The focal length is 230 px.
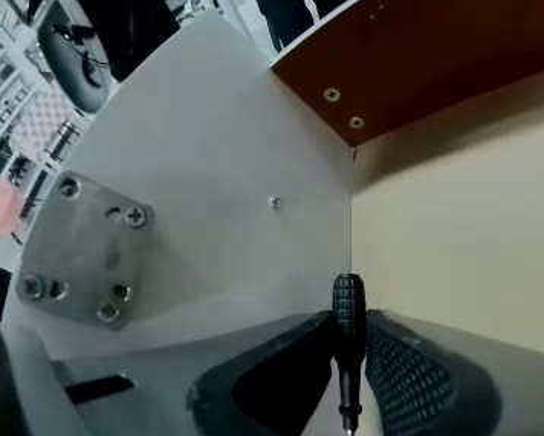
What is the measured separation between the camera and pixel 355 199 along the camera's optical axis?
0.175 meters

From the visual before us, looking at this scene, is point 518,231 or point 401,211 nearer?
point 518,231

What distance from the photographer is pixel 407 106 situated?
0.454ft

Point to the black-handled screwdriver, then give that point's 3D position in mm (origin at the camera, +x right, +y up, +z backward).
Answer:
(347, 337), at (34, -60, -105)

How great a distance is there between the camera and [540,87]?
0.067m

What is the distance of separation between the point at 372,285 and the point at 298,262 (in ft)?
0.167

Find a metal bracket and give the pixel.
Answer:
(81, 251)

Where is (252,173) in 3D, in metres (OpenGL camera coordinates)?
(-0.011, 0.024, -0.128)

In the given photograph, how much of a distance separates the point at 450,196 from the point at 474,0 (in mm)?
117

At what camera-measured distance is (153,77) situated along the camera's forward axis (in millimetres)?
102

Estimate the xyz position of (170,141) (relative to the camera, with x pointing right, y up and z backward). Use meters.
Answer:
(-0.047, 0.033, -0.104)

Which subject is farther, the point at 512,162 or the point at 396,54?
the point at 396,54

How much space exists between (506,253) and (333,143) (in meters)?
0.149

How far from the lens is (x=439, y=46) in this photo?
91 millimetres

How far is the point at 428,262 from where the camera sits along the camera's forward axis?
0.110 meters

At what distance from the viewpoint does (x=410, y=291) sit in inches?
4.49

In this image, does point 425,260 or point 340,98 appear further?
point 340,98

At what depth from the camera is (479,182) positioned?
9.5 centimetres

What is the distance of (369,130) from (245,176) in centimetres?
11.7
